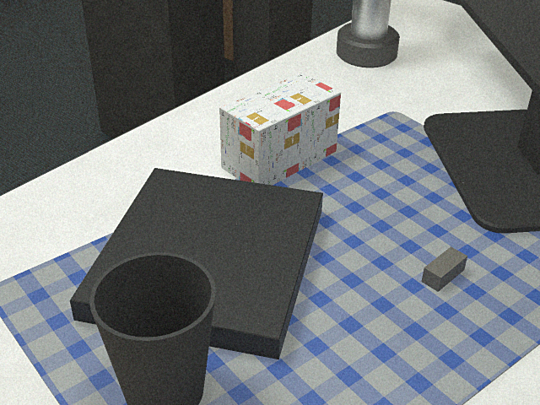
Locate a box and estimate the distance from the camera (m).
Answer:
(229, 242), 0.656 m

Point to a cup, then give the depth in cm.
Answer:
[156, 310], 54.8 cm

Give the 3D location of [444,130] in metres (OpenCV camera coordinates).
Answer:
(0.204, -0.084, 0.845)

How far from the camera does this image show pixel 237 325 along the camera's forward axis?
576 mm

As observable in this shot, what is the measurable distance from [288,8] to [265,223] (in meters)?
1.44

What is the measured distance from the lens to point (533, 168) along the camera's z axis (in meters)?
0.78

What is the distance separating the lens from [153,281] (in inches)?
21.02

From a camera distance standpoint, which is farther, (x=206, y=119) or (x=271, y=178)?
(x=206, y=119)

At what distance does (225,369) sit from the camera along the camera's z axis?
572mm

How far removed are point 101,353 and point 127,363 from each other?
11.1 cm

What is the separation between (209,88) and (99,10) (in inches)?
14.70

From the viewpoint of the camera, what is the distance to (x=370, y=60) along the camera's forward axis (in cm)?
98.5

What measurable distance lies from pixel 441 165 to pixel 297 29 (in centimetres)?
136.0

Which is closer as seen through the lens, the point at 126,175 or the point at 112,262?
the point at 112,262

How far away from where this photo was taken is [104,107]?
88.87 inches

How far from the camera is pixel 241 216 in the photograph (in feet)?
2.25

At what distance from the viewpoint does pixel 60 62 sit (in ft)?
8.96

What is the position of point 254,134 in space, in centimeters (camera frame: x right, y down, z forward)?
(-1.6, -6.8, 72.0)

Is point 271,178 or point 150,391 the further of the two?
point 271,178
